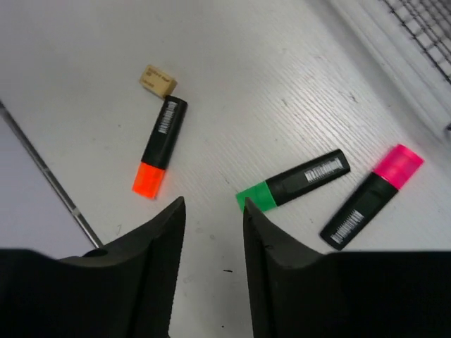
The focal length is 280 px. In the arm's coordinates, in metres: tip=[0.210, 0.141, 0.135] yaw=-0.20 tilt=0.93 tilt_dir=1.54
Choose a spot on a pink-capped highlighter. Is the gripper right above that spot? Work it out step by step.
Pink-capped highlighter: at (402, 162)
Where the gripper would land: (246, 193)
Error right in the picture ≈ 0.132 m
Error up in the picture ≈ 0.029 m
Picture right, in the arm's axes = (cos(yaw), sin(yaw)) = (cos(-0.20), sin(-0.20)) = (0.980, -0.199)
Picture up, in the arm's axes = (-sin(yaw), cos(yaw)) = (0.199, 0.980)
Move = error right · picture right + error up · picture up = 0.132 · (0.980, -0.199) + 0.029 · (0.199, 0.980) = (0.135, 0.002) m
Target = tip + move = (0.210, 0.141) + (0.135, 0.002) = (0.345, 0.143) m
Distance to move = √(0.135² + 0.002²) = 0.135 m
Lined up (within 0.02 m)? 0.135 ≥ 0.02, so no
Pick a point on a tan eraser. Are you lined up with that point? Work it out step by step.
Tan eraser: at (153, 80)
Where the gripper would land: (246, 193)
Error right in the picture ≈ -0.094 m
Error up in the picture ≈ 0.114 m
Picture right, in the arm's axes = (cos(yaw), sin(yaw)) = (cos(-0.20), sin(-0.20)) = (0.980, -0.199)
Picture up, in the arm's axes = (-sin(yaw), cos(yaw)) = (0.199, 0.980)
Move = error right · picture right + error up · picture up = -0.094 · (0.980, -0.199) + 0.114 · (0.199, 0.980) = (-0.069, 0.130) m
Target = tip + move = (0.210, 0.141) + (-0.069, 0.130) = (0.141, 0.271) m
Distance to move = √((-0.069)² + 0.130²) = 0.147 m
Lined up (within 0.02 m)? 0.147 ≥ 0.02, so no
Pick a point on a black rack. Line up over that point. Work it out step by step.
Black rack: at (425, 19)
Where the gripper would land: (246, 193)
Error right in the picture ≈ 0.154 m
Error up in the picture ≈ 0.153 m
Picture right, in the arm's axes = (cos(yaw), sin(yaw)) = (cos(-0.20), sin(-0.20)) = (0.980, -0.199)
Picture up, in the arm's axes = (-sin(yaw), cos(yaw)) = (0.199, 0.980)
Move = error right · picture right + error up · picture up = 0.154 · (0.980, -0.199) + 0.153 · (0.199, 0.980) = (0.181, 0.119) m
Target = tip + move = (0.210, 0.141) + (0.181, 0.119) = (0.391, 0.260) m
Distance to move = √(0.181² + 0.119²) = 0.217 m
Lined up to begin with (within 0.02 m)? 0.217 ≥ 0.02, so no
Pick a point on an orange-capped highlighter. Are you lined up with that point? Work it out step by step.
Orange-capped highlighter: at (156, 158)
Where the gripper would land: (246, 193)
Error right in the picture ≈ -0.090 m
Error up in the picture ≈ 0.034 m
Picture right, in the arm's axes = (cos(yaw), sin(yaw)) = (cos(-0.20), sin(-0.20)) = (0.980, -0.199)
Picture up, in the arm's axes = (-sin(yaw), cos(yaw)) = (0.199, 0.980)
Move = error right · picture right + error up · picture up = -0.090 · (0.980, -0.199) + 0.034 · (0.199, 0.980) = (-0.081, 0.051) m
Target = tip + move = (0.210, 0.141) + (-0.081, 0.051) = (0.129, 0.192) m
Distance to move = √((-0.081)² + 0.051²) = 0.096 m
Lined up (within 0.02 m)? 0.096 ≥ 0.02, so no
